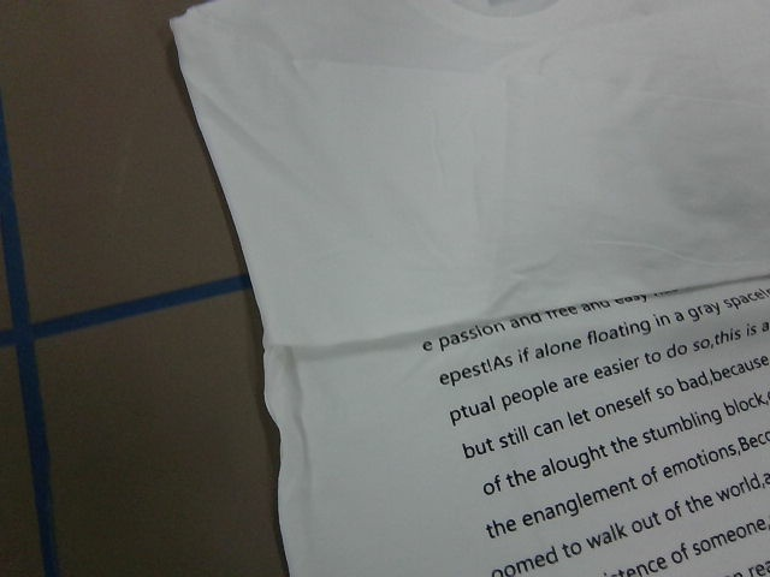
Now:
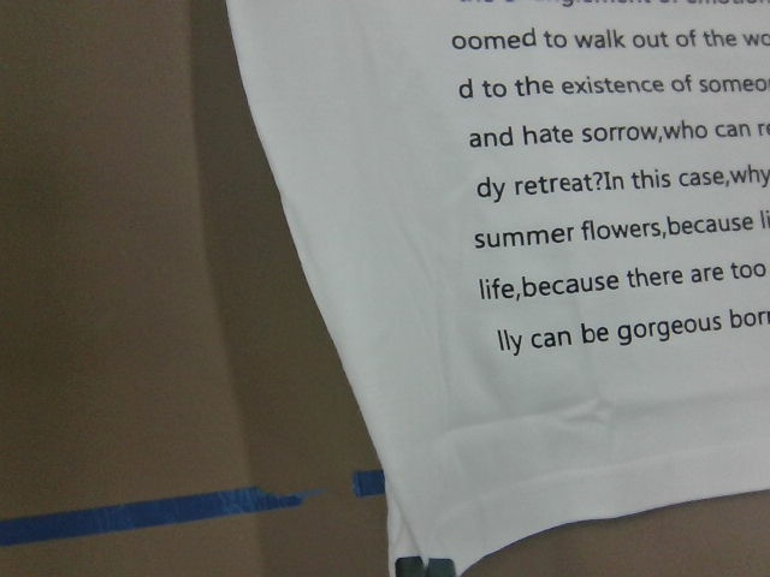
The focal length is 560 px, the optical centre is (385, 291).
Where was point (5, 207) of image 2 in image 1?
out of view
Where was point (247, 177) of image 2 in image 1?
out of view
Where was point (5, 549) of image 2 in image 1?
out of view
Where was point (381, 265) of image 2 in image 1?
out of view
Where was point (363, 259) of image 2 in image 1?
out of view
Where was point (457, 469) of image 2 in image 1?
out of view
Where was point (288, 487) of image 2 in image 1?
out of view
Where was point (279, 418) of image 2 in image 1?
out of view
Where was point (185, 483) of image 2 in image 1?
out of view
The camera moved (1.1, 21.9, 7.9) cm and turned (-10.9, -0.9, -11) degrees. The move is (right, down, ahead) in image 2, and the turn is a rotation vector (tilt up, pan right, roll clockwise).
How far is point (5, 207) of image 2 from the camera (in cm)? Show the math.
Match in image 1: out of view, so can't triangulate
Depth ≈ 21.8 cm
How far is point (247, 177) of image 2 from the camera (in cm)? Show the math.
Match in image 1: out of view, so can't triangulate
Depth ≈ 23.3 cm
